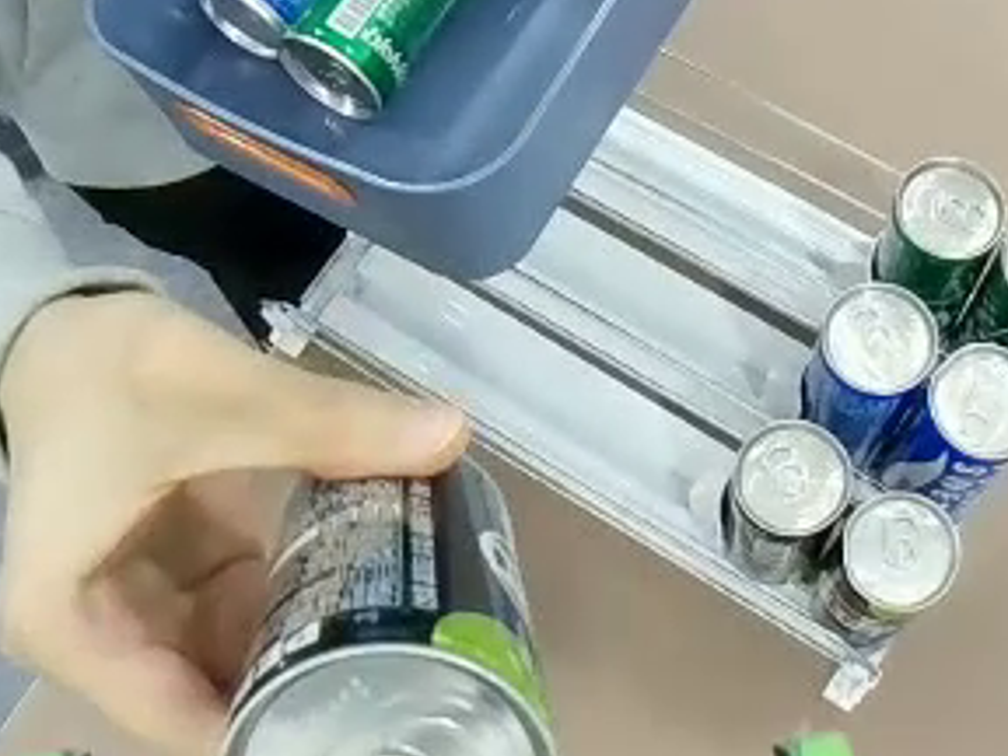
**Question:** the blue can at (873, 358), width
(Unit: cm) Format: JSON
**Answer:** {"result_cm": 4.6}

